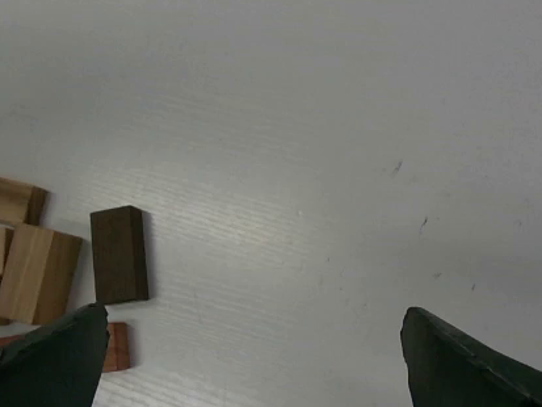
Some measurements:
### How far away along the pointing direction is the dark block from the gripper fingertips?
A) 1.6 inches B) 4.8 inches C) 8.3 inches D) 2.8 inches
B

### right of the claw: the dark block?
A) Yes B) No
B

